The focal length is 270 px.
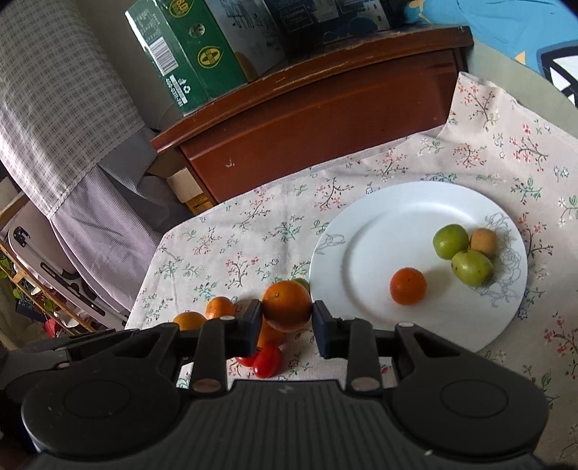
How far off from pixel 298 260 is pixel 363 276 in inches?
3.24

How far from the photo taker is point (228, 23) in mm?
264

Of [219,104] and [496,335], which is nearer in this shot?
[496,335]

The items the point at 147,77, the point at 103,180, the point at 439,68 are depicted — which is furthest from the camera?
the point at 147,77

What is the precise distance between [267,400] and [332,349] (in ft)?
0.163

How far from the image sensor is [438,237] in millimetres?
202

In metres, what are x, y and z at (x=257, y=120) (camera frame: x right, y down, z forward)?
(-0.038, -0.168, 0.343)

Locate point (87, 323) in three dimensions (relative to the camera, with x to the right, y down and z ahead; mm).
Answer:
(-679, 277, 712)

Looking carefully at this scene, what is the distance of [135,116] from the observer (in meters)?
0.573

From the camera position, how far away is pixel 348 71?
0.286m

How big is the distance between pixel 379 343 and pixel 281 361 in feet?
0.471

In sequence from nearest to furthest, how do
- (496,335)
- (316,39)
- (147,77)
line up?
(496,335) < (316,39) < (147,77)

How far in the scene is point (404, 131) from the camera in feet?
1.119

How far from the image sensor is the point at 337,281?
9.40 inches

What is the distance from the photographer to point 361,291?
0.227 meters

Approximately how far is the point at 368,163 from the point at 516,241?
0.775 feet

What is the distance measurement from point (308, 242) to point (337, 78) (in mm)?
213

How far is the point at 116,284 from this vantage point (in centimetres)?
59.2

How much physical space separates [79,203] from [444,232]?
0.670 meters

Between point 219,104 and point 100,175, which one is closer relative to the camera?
point 219,104

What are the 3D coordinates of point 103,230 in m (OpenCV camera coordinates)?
(-0.430, -0.029, 0.532)

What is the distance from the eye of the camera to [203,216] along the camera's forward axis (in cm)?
45.0

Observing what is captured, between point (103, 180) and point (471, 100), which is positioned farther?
point (103, 180)
